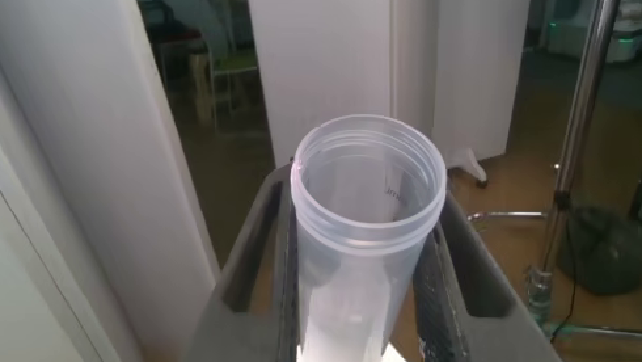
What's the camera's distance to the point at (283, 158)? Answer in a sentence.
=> The point at (283, 158) sits 4.5 ft from the camera.
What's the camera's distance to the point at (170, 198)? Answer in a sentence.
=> The point at (170, 198) sits 3.0 ft from the camera.
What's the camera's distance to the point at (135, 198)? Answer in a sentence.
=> The point at (135, 198) sits 3.0 ft from the camera.
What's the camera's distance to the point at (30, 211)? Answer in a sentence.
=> The point at (30, 211) sits 2.2 ft from the camera.
